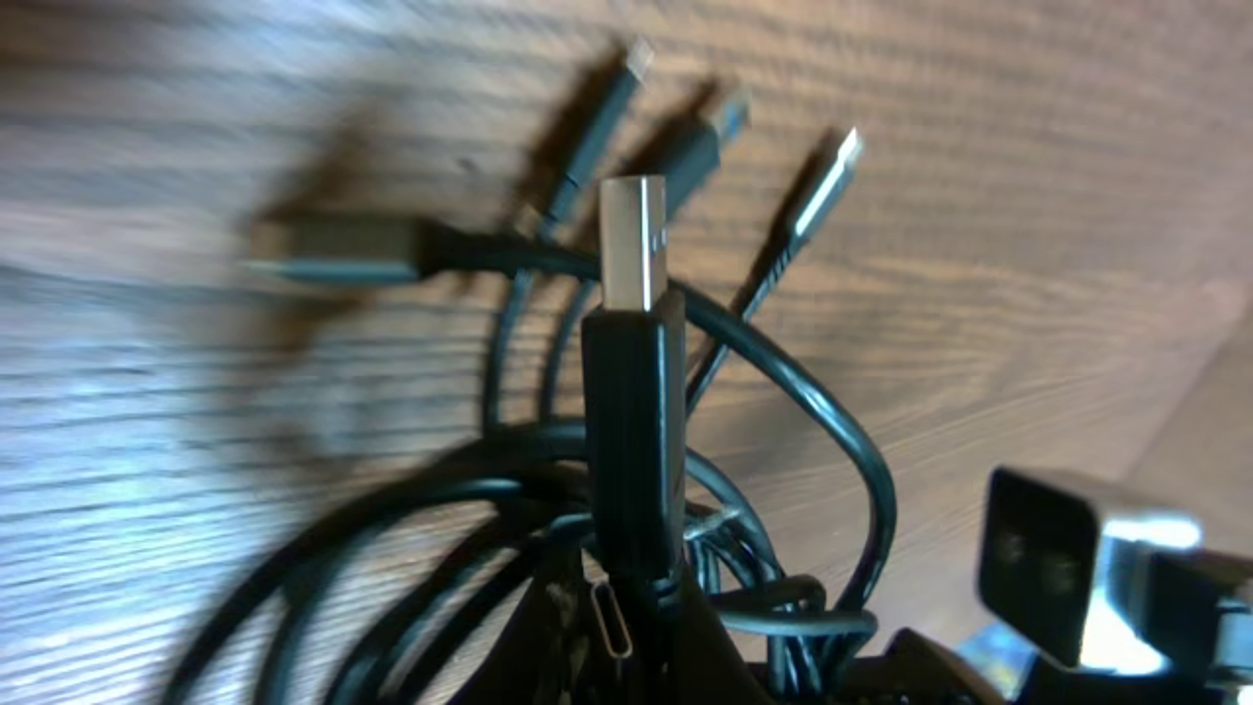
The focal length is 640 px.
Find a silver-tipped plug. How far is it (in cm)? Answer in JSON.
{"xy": [633, 194], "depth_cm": 7.6}
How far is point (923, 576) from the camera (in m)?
0.442
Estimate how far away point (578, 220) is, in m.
0.134
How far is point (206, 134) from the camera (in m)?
0.091
